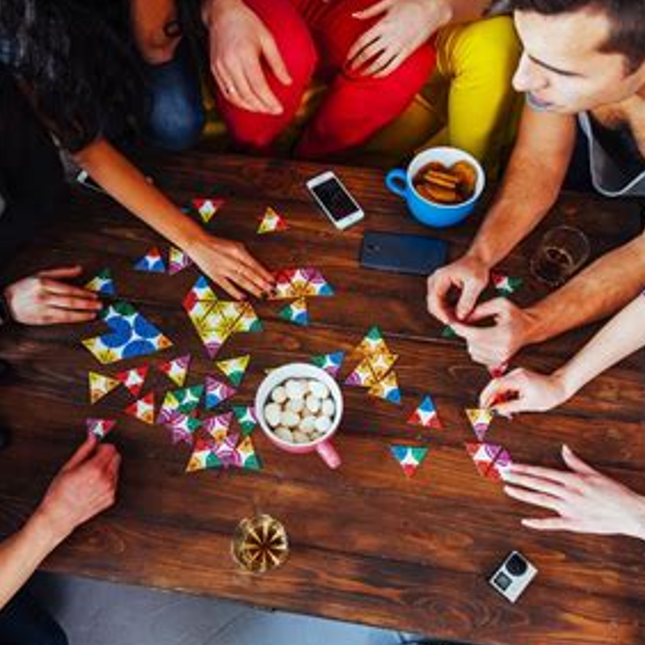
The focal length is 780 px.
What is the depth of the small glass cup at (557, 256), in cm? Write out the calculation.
Edge pixels: (558, 225), (558, 286)
Actual size across the line of sight ≈ 13.3 cm
Apparent size = 286 - 225 = 61 px
Depth = focal length * actual size / apparent size = 780 * 13.3 / 61 = 170.1 cm
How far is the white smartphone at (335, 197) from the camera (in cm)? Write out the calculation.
Edge pixels: (316, 175), (354, 225)
Actual size across the line of sight ≈ 14.3 cm
Apparent size = sqrt((354 - 316)^2 + (225 - 175)^2) = 63 px
Depth = focal length * actual size / apparent size = 780 * 14.3 / 63 = 177.0 cm
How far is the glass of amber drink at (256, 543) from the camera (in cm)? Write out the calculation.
Edge pixels: (260, 513), (260, 573)
Actual size across the line of sight ≈ 11.3 cm
Apparent size = 573 - 513 = 60 px
Depth = focal length * actual size / apparent size = 780 * 11.3 / 60 = 146.9 cm
